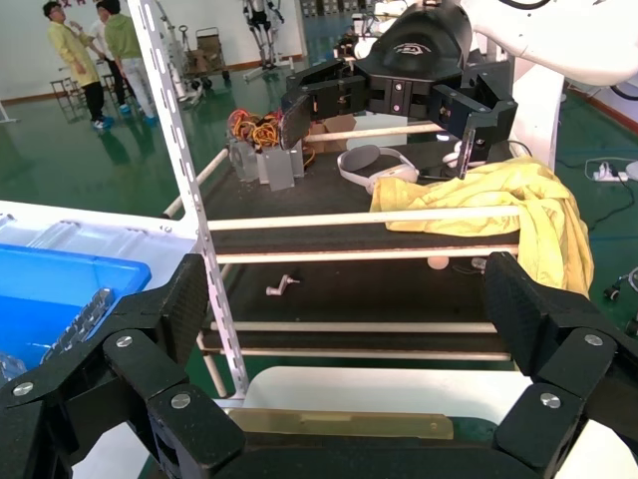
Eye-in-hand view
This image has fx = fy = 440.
> I'm trying to figure out if point column 118, row 237 or point column 489, row 207 is closer to the camera. Which?
point column 118, row 237
> What distance separates point column 385, row 219 from the camera, in m? Round it. Just the number.
1.17
> What's farther from the viewpoint: point column 325, row 93 or point column 329, row 344?
point column 329, row 344
> Point column 126, row 149 is how far from the camera, in m? Round it. Just the number.
4.65
> What's the z-distance of point column 87, row 424 from the camera, in m? Round it. Just the number.
0.10
> What's the 3D distance point column 489, row 207 to point column 126, row 149, in m? Round it. Just the number.
4.43
> How far from point column 385, row 219 is point column 118, row 237, in m? Round it. Just the number.
0.69
